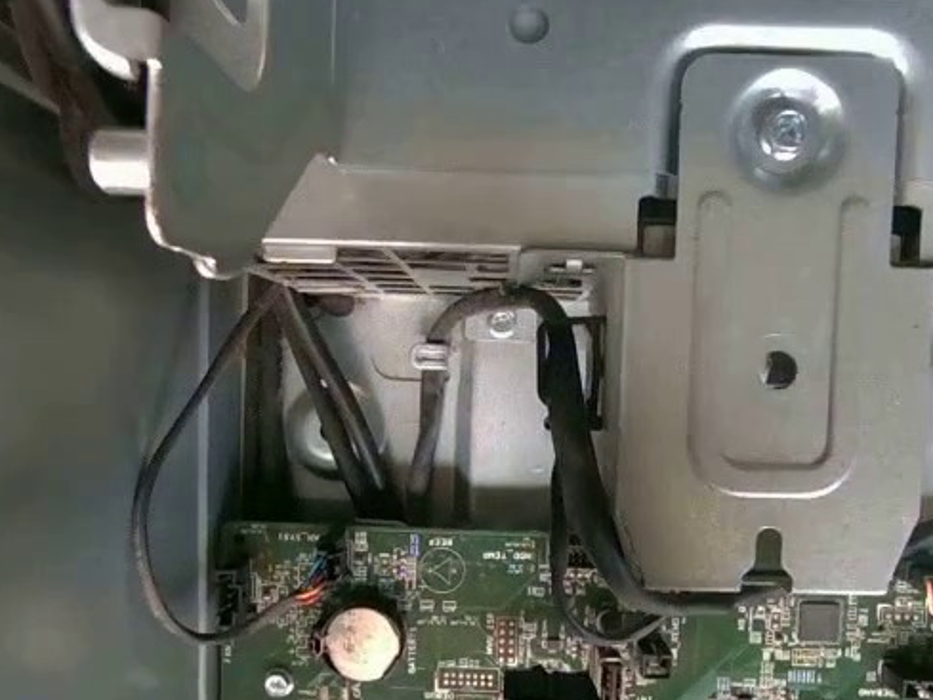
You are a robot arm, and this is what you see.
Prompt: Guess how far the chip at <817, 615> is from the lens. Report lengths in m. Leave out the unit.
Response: 0.206

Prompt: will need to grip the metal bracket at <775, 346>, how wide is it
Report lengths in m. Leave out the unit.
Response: 0.048

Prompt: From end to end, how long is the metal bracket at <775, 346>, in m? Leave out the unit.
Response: 0.082

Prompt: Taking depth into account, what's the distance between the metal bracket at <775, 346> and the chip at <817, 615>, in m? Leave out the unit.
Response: 0.117

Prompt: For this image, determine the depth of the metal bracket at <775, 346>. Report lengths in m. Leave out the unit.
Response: 0.119

